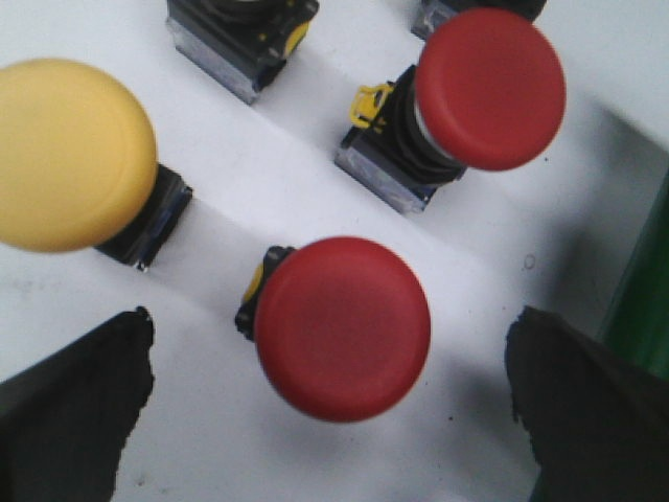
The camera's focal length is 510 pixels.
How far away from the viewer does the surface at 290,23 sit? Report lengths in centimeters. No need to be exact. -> Depth: 15 centimeters.
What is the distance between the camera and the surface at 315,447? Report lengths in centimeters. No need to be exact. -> Somewhere near 17 centimeters.
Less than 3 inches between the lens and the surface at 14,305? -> nope
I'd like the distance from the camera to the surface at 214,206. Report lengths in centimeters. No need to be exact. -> About 18 centimeters.
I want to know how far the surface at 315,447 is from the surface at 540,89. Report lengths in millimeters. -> About 131 millimeters apart.
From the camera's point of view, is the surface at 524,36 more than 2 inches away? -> yep
